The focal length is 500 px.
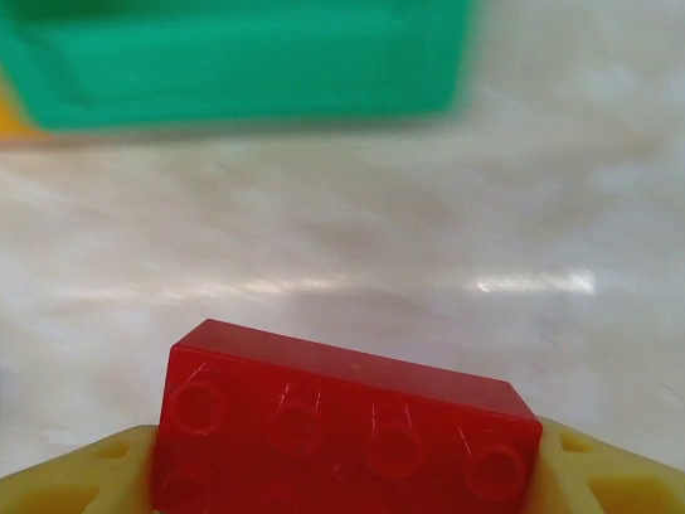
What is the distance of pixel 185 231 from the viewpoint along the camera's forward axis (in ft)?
0.55

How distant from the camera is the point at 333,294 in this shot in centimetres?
16.3

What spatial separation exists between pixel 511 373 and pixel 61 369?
15.4 cm

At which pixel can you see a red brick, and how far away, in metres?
(346,444), 0.073 metres

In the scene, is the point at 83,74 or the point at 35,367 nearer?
the point at 83,74

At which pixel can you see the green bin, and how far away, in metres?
(234, 73), 0.126 metres

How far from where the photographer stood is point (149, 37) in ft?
0.39

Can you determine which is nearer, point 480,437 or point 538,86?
point 480,437

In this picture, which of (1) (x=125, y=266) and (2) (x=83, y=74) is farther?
(1) (x=125, y=266)

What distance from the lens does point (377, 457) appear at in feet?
0.24

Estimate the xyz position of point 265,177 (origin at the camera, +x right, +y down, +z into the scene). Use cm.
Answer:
(-2.6, -2.7, 16.5)

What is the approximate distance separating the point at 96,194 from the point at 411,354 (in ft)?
0.40

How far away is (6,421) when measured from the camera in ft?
0.56

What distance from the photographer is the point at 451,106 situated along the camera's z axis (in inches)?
5.14

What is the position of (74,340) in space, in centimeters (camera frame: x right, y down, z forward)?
(-9.4, 2.9, 16.9)

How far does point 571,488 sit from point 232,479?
0.156 ft

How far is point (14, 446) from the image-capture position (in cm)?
17.0

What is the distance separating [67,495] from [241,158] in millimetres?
119

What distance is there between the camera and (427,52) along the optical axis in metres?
0.12
